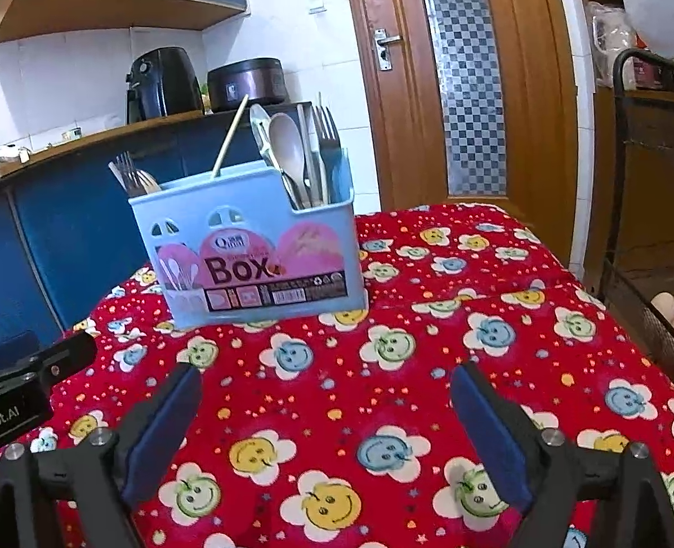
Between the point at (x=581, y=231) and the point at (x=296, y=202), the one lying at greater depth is the point at (x=581, y=231).
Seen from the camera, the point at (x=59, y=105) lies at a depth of 791 mm.
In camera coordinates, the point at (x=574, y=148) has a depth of 1070 mm.
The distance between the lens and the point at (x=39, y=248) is 470 mm.
